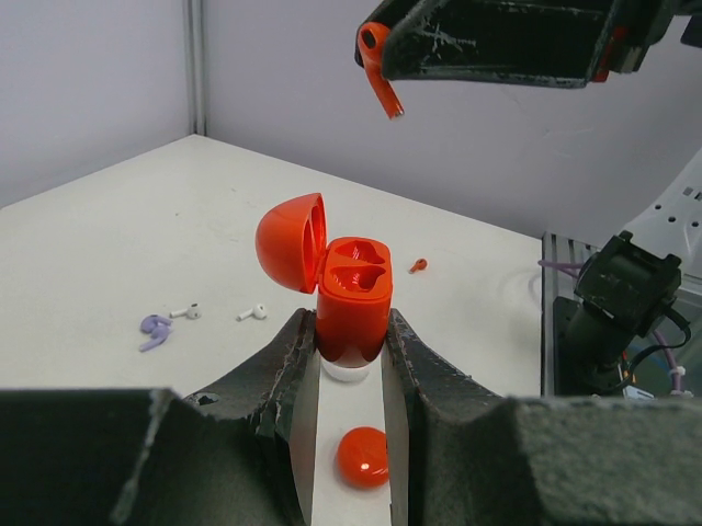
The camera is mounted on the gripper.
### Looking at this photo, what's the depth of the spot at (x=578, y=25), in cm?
Estimated at 14.7 cm.

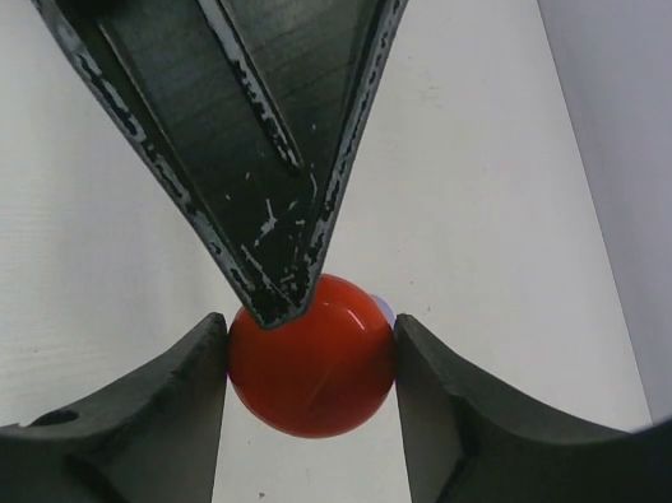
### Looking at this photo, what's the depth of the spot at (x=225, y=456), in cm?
Estimated at 32.1 cm.

